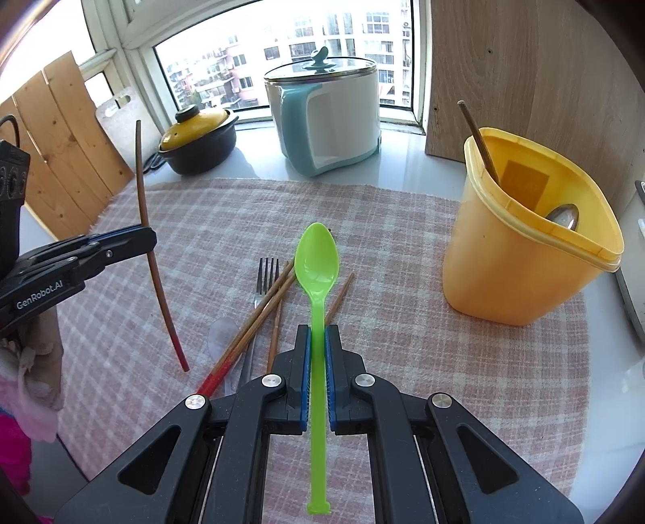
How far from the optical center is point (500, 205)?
0.103 metres

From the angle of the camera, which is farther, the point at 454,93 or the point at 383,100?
the point at 383,100

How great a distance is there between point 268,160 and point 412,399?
16.31 inches

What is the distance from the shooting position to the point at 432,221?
272 mm

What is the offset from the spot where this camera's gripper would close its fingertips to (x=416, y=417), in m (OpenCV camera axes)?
(0.030, 0.011, -0.065)

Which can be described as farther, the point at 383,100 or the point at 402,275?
the point at 383,100

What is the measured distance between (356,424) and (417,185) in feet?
1.063

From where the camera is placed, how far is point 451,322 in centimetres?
20.5

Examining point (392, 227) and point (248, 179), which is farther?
point (248, 179)

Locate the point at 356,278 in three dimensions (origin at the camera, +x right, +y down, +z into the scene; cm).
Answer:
(3.8, 1.0, 24.6)

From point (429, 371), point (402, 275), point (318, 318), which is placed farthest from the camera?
point (402, 275)

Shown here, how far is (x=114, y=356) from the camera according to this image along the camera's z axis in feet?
0.737

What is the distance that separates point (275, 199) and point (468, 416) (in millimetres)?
322

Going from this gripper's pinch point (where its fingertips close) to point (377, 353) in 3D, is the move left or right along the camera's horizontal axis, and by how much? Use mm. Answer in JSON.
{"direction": "right", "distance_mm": 50}

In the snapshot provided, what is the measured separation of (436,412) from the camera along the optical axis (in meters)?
0.060

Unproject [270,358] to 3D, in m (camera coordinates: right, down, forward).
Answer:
(-0.043, 0.081, 0.209)

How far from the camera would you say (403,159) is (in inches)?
13.90

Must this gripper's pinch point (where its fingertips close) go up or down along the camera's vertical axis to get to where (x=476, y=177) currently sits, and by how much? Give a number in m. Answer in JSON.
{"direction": "up", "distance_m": 0.090}

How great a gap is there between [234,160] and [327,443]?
45.5 cm

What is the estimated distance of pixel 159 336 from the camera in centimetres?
23.5

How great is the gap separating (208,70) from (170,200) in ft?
1.245

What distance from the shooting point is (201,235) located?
0.311 m

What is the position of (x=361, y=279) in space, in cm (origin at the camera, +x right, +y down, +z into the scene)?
(4.3, 1.1, 24.4)

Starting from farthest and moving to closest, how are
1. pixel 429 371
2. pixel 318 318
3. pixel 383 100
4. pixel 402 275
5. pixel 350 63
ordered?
pixel 383 100
pixel 350 63
pixel 402 275
pixel 429 371
pixel 318 318

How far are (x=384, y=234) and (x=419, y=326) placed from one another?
0.363ft

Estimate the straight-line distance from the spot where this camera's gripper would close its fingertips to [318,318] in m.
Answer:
0.012

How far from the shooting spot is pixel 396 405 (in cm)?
6.5
